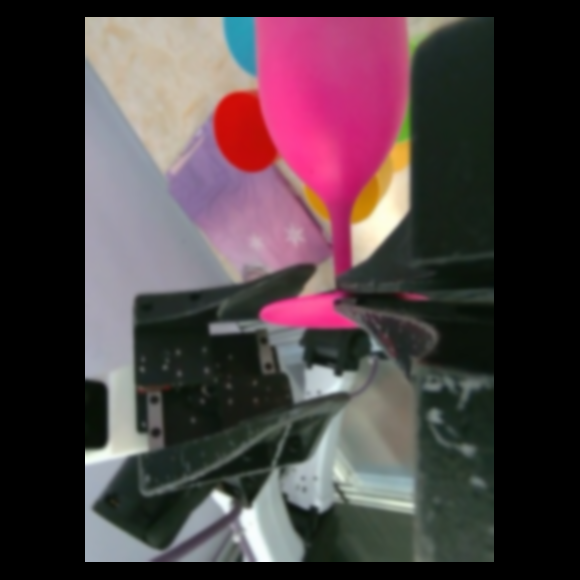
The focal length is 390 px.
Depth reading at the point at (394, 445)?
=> 32.1 inches
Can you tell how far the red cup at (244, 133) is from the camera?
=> 17.4 inches
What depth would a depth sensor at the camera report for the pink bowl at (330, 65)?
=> 6.4 inches
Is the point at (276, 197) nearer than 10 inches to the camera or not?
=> Nope
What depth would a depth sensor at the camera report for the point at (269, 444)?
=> 9.0 inches
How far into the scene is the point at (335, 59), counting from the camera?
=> 6.3 inches
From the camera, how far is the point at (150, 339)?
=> 9.7 inches
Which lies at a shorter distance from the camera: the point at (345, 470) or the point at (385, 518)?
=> The point at (345, 470)
